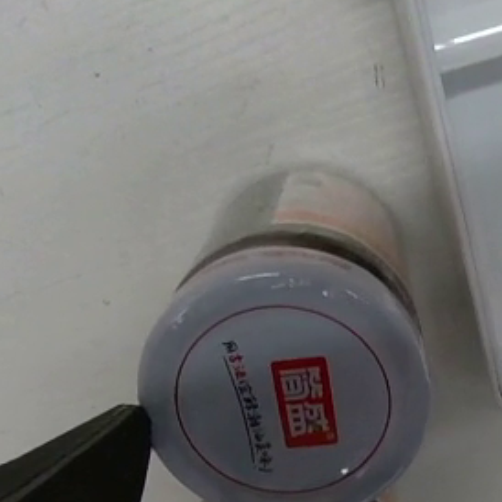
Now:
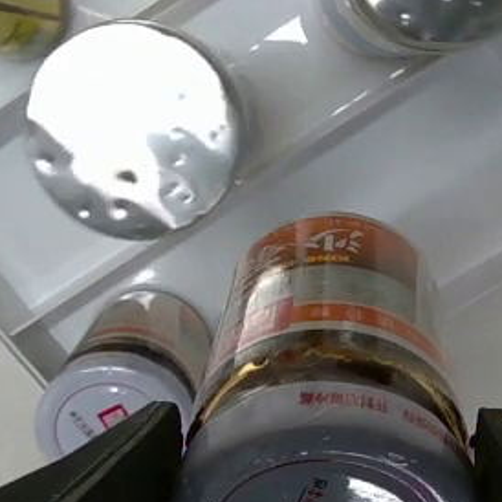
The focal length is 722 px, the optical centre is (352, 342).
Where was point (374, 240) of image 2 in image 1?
moved
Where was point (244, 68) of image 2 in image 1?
out of view
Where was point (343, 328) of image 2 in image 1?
moved
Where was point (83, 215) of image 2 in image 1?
out of view
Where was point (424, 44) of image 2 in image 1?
moved
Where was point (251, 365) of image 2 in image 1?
moved
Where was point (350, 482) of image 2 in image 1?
moved
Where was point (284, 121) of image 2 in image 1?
out of view
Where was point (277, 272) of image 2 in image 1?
moved
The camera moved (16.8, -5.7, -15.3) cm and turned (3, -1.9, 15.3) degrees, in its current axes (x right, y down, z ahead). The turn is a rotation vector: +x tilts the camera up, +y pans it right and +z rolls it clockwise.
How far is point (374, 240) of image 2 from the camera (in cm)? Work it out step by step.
In image 1: it moved, so can't triangulate
Depth by eye ≈ 18.4 cm
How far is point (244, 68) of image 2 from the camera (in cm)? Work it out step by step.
In image 1: out of view, so can't triangulate
Depth by eye ≈ 32.8 cm
